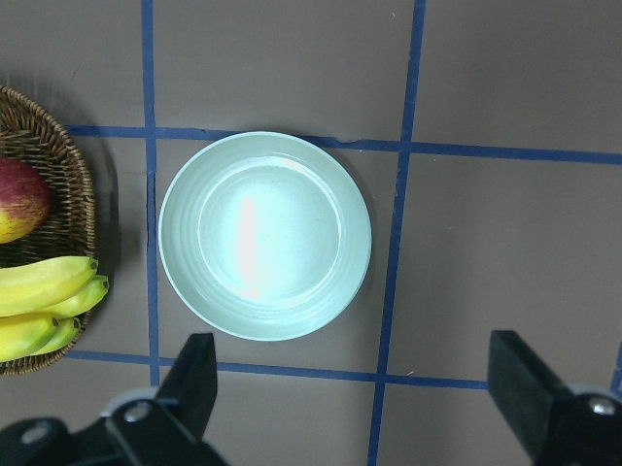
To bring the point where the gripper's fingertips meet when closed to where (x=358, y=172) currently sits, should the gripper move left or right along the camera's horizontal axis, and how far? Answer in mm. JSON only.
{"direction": "right", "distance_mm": 26}

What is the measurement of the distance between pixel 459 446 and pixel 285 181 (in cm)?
33.7

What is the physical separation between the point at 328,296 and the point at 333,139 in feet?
0.490

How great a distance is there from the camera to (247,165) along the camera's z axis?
0.420 m

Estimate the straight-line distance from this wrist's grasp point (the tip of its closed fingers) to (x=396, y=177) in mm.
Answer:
287

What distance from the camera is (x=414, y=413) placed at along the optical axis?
0.479m

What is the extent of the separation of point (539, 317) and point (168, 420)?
0.435 metres

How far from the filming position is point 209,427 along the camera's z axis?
0.494m

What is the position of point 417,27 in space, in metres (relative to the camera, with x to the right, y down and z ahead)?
(0.086, -0.178, 0.396)

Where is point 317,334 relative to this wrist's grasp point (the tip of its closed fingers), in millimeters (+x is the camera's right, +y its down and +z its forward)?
(-13, 67, 305)

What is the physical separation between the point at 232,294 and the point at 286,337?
0.221 feet

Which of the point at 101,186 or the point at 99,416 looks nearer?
the point at 101,186

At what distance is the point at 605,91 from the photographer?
15.76 inches

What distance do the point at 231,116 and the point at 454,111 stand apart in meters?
0.203

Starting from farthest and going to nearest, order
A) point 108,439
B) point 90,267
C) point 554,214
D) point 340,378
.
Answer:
point 340,378 > point 554,214 > point 90,267 > point 108,439

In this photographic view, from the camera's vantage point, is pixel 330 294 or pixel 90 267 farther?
pixel 330 294

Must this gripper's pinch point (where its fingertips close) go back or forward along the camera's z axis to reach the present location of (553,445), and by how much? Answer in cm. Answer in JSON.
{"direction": "back", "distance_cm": 8.0}

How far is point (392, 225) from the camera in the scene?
0.435m

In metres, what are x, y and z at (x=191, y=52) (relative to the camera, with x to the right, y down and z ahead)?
(-0.114, -0.161, 0.408)

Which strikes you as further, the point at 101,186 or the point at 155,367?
the point at 155,367

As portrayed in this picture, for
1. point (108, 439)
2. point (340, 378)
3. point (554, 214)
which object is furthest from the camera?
point (340, 378)

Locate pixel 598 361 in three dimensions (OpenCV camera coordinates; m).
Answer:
(0.282, 0.132, 0.457)

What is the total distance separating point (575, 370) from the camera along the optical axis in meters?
0.460

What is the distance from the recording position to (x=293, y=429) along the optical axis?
490mm

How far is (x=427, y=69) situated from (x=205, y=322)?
0.325 m

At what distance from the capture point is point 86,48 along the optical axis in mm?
411

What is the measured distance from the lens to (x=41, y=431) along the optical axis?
0.301 feet
